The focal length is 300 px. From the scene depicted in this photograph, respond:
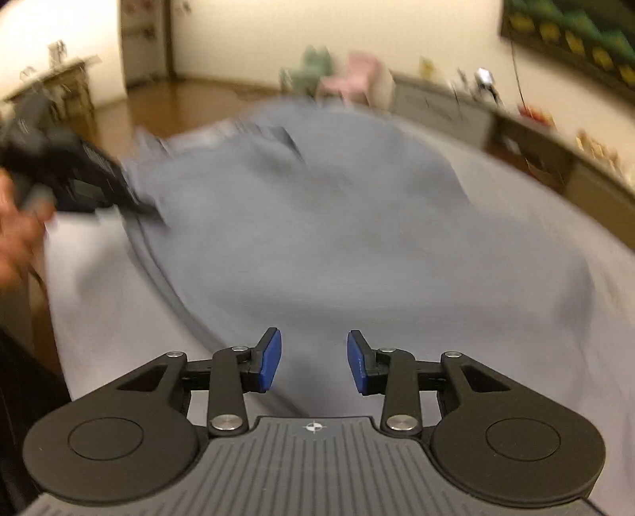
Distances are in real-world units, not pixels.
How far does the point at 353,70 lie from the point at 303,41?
2.062 feet

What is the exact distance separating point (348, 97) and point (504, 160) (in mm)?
1233

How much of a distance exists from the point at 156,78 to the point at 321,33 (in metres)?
3.505

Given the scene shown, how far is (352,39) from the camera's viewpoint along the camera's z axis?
5.971 ft

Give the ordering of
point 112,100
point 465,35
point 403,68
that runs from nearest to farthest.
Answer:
point 465,35
point 403,68
point 112,100

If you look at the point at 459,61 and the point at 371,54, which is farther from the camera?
the point at 371,54

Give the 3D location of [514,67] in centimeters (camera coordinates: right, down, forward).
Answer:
(114.2, -116.1, 113.6)

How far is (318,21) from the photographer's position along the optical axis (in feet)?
6.168

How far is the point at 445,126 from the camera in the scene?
1.401 meters

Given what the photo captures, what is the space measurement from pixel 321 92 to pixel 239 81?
1.481 m

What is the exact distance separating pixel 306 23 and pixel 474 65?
153.2 centimetres

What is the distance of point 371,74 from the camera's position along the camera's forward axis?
190.6 centimetres

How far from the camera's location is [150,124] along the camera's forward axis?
2163 mm

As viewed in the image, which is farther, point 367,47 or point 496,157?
point 367,47

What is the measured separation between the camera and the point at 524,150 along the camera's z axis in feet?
4.113

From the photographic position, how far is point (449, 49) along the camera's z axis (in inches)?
54.21

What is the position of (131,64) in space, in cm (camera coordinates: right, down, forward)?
(-300.8, -328.7, 324.7)

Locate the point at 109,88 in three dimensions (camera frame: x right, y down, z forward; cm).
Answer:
(-305.1, -264.2, 295.6)

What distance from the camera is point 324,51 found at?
2051mm

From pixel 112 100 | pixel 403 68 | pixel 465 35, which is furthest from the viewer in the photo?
pixel 112 100

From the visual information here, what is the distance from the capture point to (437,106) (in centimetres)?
136.8

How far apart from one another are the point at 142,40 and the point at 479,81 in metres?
4.973
